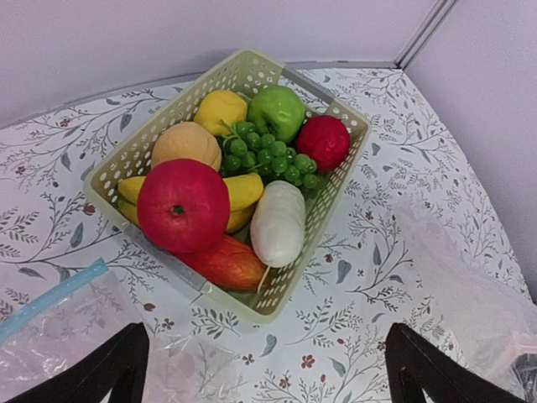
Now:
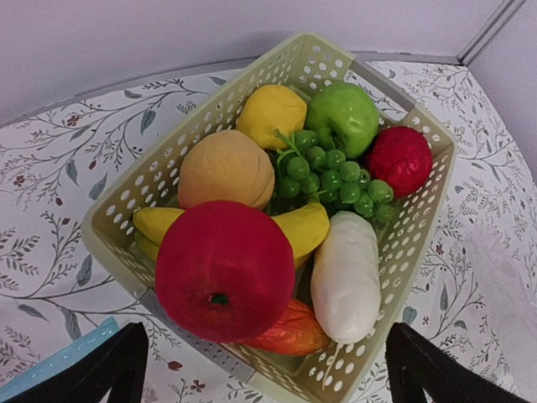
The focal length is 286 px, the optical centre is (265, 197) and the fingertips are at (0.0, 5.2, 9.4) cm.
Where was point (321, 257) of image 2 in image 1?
[257, 208]
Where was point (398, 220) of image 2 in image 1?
[325, 188]
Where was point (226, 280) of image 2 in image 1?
[182, 194]
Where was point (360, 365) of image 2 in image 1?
[288, 283]
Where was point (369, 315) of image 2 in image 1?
[292, 244]
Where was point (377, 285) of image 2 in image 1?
[300, 226]
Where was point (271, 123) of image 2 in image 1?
[218, 117]
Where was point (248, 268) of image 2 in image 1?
[196, 188]
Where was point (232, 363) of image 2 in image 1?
[188, 272]
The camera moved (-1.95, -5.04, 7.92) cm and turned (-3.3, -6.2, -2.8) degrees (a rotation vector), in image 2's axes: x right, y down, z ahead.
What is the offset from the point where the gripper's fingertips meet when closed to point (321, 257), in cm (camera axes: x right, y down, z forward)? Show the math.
In image 1: (257, 208)
Lens distortion: small
Without the rotation = (257, 208) rotated by (3.3, 6.2, 2.8) degrees = (288, 192)
Disparity in y = 192 − 257 = -65 px
Pixels from centre = 192 − 197 = -5 px
Depth = (focal length × move down − pixels from centre × move ahead) ÷ disparity = (286 × (-5.04) − (-5) × 7.92) ÷ (-65) = (-1441.44 − (-39.6)) ÷ (-65) = -1401.84 ÷ (-65) = 21.6 cm
Right of the camera = (x − centre x) × depth ÷ focal length = (321 − 265) × 21.6 ÷ 286 = 4.2 cm
Down from the camera = (y − centre y) × depth ÷ focal length = (257 − 197) × 21.6 ÷ 286 = 4.5 cm
From the fingertips = (right, down, depth) − fingertips = (4.2, 4.5, 21.6) − (0.0, 5.2, 9.4) = (4.2, -0.7, 12.2) cm
Between the fingers? no
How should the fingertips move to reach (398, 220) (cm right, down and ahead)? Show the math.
In image 1: (325, 188)
Lens distortion: significant, but it mostly cancels in the depth
Without the rotation = (325, 188) rotated by (3.3, 6.2, 2.8) degrees = (359, 175)
Disparity in y = 175 − 220 = -45 px
Pixels from centre = 175 − 197 = -22 px
Depth = (focal length × move down − pixels from centre × move ahead) ÷ disparity = (286 × (-5.04) − (-22) × 7.92) ÷ (-45) = (-1441.44 − (-174.24)) ÷ (-45) = -1267.2 ÷ (-45) = 28.2 cm
Right of the camera ≈ 14.1 cm
Down from the camera ≈ 2.4 cm
From the fingertips = (right, down, depth) − fingertips = (14.1, 2.4, 28.2) − (0.0, 5.2, 9.4) = (14.1, -2.8, 18.8) cm
Between the fingers? no
